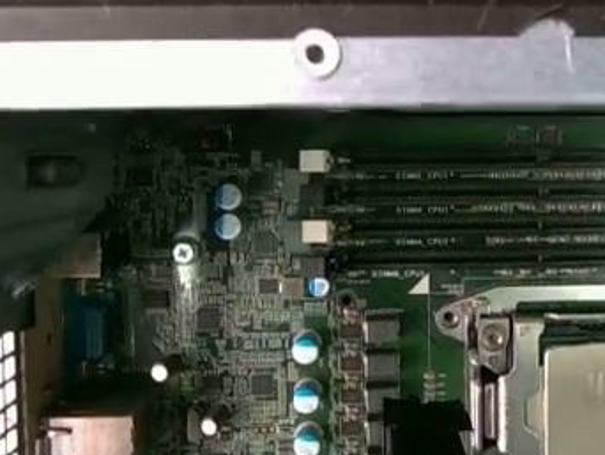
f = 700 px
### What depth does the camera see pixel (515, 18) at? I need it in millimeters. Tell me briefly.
Close to 65 millimeters.

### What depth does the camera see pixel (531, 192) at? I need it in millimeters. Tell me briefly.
Close to 210 millimeters.

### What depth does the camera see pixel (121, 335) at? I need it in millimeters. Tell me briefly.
Close to 225 millimeters.

